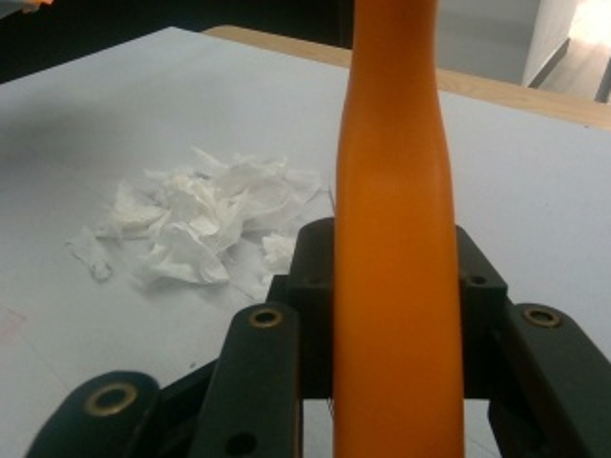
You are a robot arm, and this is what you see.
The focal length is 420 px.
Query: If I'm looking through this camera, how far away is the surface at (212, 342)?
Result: 0.22 meters
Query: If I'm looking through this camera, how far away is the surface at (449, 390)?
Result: 0.07 meters
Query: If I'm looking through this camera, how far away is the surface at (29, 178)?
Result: 0.36 meters
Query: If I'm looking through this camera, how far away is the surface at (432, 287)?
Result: 0.07 meters
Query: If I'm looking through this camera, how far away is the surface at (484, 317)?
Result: 0.08 meters
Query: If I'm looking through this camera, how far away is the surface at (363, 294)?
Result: 0.07 meters
